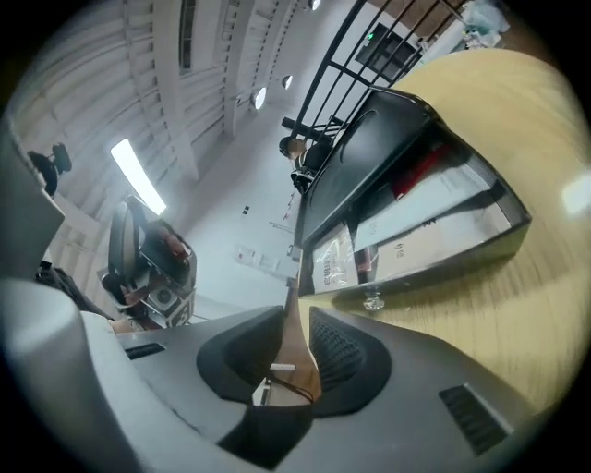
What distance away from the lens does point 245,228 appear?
10.407 ft

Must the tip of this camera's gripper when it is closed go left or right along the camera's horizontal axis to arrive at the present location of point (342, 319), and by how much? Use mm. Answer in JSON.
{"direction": "right", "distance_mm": 39}

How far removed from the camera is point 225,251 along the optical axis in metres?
2.970

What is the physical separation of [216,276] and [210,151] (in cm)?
340.1

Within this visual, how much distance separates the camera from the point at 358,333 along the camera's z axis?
6.4 centimetres

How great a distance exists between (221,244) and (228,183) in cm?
156.4

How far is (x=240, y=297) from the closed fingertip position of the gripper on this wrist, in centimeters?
329.6

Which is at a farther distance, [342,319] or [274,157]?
[274,157]

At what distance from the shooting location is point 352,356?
58 mm

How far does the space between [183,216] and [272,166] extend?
2.664 metres

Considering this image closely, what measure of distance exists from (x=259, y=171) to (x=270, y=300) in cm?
331.7

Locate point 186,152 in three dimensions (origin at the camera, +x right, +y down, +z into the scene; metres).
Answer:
(-2.486, -1.973, 2.465)

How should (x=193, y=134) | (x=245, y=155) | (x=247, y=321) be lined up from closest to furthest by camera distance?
(x=247, y=321) → (x=193, y=134) → (x=245, y=155)

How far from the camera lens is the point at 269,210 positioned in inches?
133.85

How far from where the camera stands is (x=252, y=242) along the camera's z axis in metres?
3.166

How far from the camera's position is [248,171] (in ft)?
11.293

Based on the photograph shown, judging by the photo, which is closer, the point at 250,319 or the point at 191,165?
the point at 250,319

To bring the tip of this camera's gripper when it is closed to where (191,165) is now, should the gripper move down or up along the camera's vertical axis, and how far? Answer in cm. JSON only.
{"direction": "up", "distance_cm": 183.0}

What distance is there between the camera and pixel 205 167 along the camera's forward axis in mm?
3124

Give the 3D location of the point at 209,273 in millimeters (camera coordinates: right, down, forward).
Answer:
(-1895, 797, 2780)

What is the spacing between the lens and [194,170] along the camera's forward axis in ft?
9.351

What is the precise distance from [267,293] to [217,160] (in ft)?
12.197

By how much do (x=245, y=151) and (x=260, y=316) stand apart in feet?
14.779

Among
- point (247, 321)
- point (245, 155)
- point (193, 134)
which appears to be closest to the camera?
point (247, 321)

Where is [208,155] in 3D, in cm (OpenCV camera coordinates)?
(-238.5, -228.4, 318.3)

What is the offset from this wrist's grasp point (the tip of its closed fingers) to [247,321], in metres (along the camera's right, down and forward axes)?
(-0.020, -0.005, -0.036)
